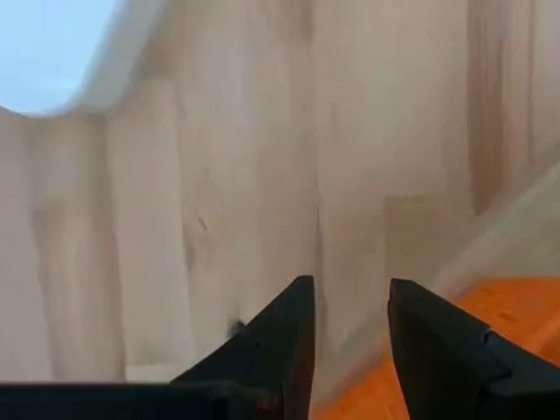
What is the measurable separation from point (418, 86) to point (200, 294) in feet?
0.682

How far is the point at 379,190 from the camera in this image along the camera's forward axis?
11.84 inches

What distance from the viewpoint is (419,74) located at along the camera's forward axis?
11.63 inches

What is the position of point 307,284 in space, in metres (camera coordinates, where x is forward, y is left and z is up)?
(0.100, -0.007, -0.017)

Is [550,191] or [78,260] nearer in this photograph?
[550,191]

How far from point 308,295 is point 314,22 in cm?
24.2

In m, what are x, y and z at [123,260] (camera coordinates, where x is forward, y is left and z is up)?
(0.292, 0.102, -0.033)

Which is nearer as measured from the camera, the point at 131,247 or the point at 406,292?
the point at 406,292

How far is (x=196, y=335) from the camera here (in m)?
0.300

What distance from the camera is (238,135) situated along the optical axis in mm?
290

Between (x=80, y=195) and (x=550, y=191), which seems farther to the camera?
(x=80, y=195)

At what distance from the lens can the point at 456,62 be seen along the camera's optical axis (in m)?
0.297

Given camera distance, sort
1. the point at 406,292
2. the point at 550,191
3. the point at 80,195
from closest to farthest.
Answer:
the point at 406,292 < the point at 550,191 < the point at 80,195

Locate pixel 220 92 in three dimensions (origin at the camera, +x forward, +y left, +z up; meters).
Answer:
(0.286, 0.038, 0.076)

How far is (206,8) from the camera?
0.281 m

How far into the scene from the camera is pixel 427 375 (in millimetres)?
77

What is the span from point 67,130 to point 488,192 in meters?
0.290

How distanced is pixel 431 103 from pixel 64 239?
0.860ft

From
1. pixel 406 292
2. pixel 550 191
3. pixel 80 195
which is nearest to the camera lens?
pixel 406 292

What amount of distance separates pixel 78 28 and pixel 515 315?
0.210m

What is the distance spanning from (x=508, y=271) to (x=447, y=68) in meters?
0.190

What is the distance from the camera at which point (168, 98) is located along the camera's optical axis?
0.284 meters

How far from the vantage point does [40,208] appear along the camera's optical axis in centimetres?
28.5
